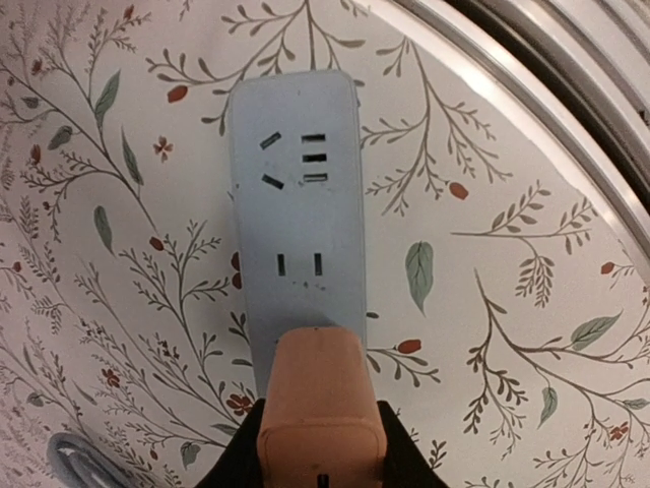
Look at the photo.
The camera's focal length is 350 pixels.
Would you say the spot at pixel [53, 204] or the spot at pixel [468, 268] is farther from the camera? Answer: The spot at pixel [53, 204]
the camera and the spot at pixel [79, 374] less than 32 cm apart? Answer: Yes
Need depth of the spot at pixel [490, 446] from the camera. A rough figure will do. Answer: 15 cm
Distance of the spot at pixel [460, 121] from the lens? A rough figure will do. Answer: 13 cm
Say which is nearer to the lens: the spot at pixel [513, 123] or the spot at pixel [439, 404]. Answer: The spot at pixel [513, 123]
